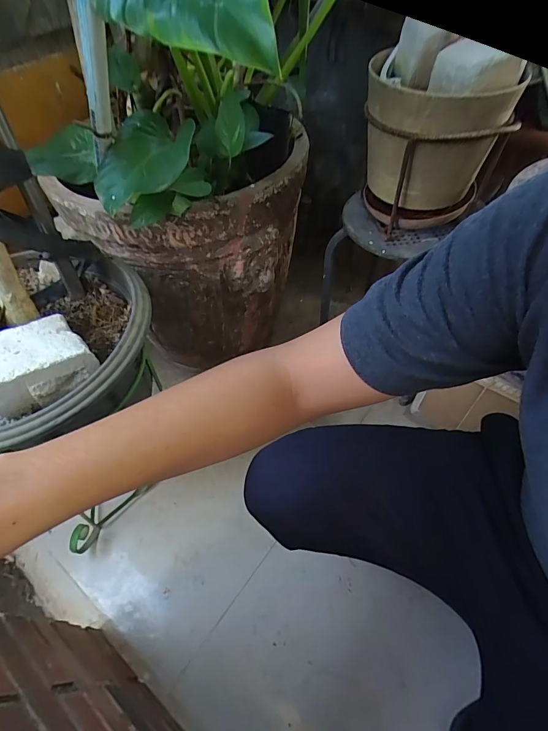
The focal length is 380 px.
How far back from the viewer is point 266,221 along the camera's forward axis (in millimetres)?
706

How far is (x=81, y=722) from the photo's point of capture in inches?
17.32

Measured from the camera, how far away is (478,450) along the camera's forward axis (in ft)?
1.962

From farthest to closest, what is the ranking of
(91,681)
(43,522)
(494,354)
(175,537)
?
(175,537) > (91,681) > (494,354) > (43,522)

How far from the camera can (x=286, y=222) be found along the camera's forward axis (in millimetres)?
781

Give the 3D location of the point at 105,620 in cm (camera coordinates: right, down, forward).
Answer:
(-32.9, 49.9, 74.6)

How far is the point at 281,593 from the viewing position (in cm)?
76.7

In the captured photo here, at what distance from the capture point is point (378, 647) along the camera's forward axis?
713 millimetres

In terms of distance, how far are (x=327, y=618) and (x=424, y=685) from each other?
0.628 ft

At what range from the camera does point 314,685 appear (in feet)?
2.235

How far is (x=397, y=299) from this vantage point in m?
0.306

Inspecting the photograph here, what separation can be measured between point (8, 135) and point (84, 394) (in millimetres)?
325

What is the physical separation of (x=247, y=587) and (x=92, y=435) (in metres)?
0.647

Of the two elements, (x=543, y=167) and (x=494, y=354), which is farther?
(x=543, y=167)

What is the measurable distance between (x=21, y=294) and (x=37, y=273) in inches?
6.29

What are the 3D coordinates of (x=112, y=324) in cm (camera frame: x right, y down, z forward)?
(-25.8, -6.5, 60.9)

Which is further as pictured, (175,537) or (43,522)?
(175,537)

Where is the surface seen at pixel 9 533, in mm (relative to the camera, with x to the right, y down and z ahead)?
(-150, 95, 216)

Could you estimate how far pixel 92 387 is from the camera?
482mm

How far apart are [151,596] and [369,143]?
3.120 ft

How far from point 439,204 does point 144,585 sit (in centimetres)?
92.7

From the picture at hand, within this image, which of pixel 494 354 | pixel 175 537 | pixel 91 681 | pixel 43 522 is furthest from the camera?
pixel 175 537

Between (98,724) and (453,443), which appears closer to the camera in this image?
(98,724)
